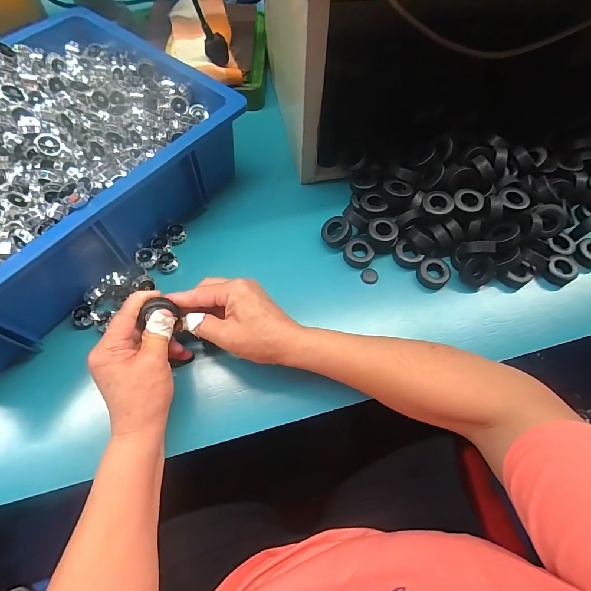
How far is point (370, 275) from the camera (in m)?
0.414
